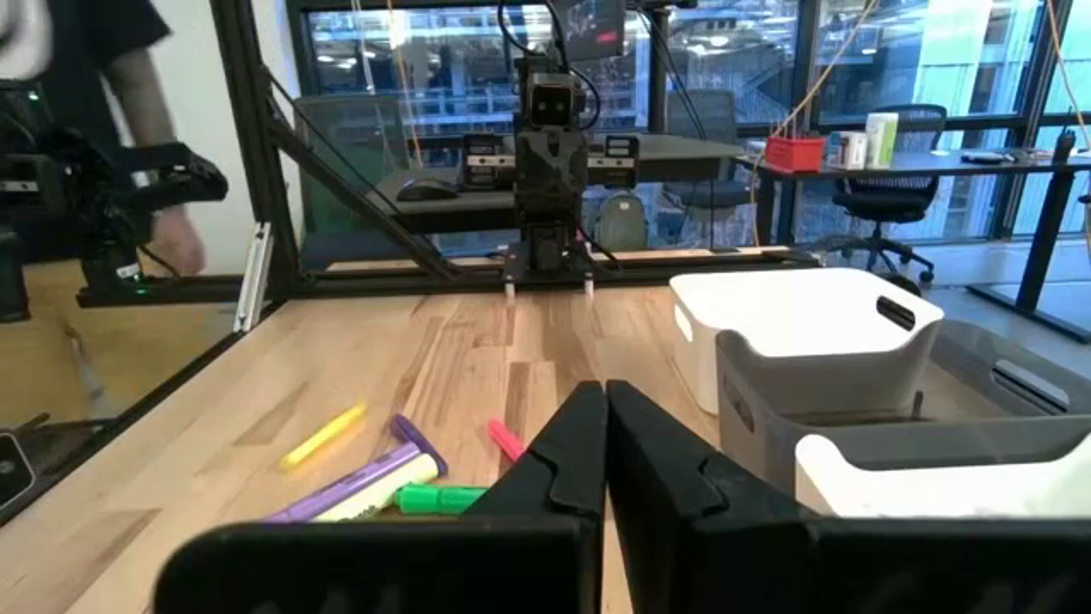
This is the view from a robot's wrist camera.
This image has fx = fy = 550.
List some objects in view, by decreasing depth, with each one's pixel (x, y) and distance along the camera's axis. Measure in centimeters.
- black office chair: [921, 127]; 367.9 cm
- red box: [791, 156]; 236.9 cm
- white plastic bin: [827, 336]; 55.6 cm
- yellow marker: [338, 425]; 44.5 cm
- gray plastic bin: [984, 398]; 38.9 cm
- green marker: [413, 498]; 35.7 cm
- white plastic bin: [825, 481]; 25.2 cm

